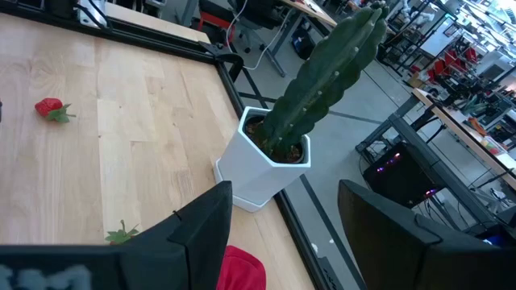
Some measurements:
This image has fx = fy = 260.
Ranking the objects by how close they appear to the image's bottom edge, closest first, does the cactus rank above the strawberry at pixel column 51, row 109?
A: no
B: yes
A

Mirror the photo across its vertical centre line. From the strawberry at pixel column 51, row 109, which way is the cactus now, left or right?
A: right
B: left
B

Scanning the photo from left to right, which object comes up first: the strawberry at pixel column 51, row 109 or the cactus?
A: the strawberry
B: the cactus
A

